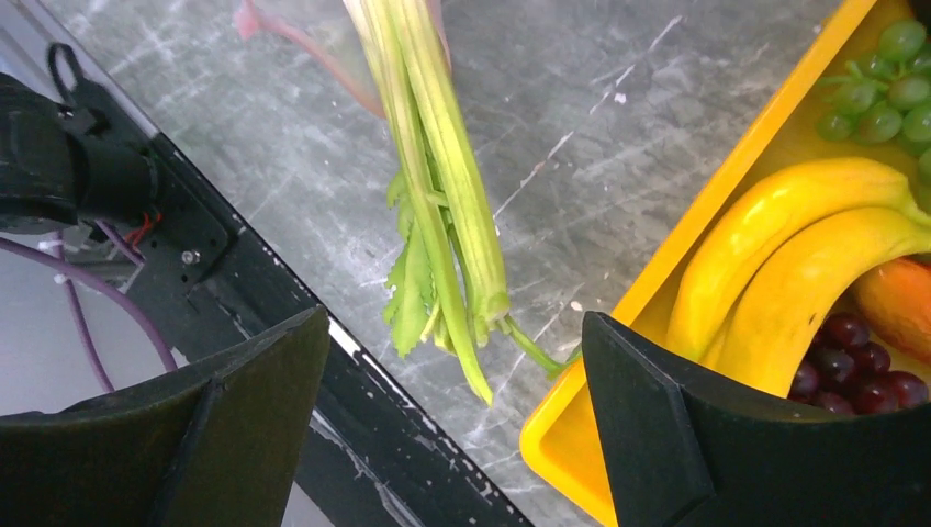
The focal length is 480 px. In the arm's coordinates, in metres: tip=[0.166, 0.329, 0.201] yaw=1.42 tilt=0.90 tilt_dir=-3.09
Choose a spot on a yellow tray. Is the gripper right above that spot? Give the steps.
Yellow tray: at (560, 449)
Spot straight below the gripper: (503, 301)
Gap right in the image ≈ 0.022 m
Gap up in the image ≈ -0.094 m
Image right, in the arm's axes = (cos(yaw), sin(yaw)) = (cos(1.42), sin(1.42)) = (0.150, 0.989)
Image up, in the arm's axes = (-sin(yaw), cos(yaw)) = (-0.989, 0.150)
Move = gap right * image right + gap up * image up = 0.022 * (0.150, 0.989) + (-0.094) * (-0.989, 0.150) = (0.096, 0.008) m
Target = tip + move = (0.166, 0.329) + (0.096, 0.008) = (0.262, 0.337) m
Distance to move = sqrt(0.096^2 + 0.008^2) = 0.096 m
Lined up (within 0.02 m)? 0.096 >= 0.02, so no
